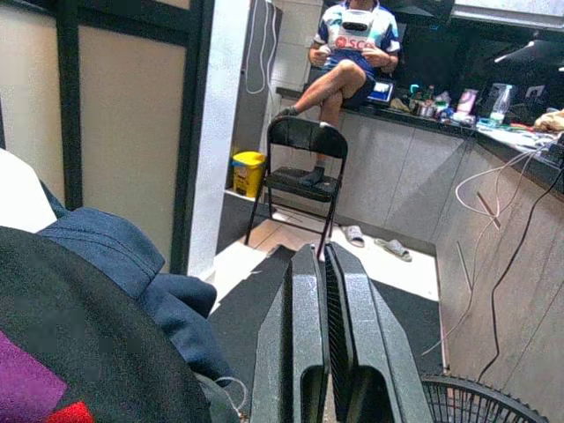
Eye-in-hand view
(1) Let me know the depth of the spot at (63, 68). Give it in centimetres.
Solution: 74.1
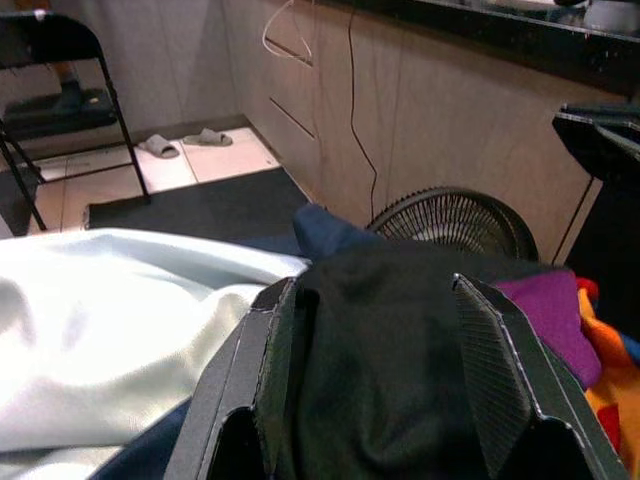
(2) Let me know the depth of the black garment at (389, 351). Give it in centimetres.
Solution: 11.9
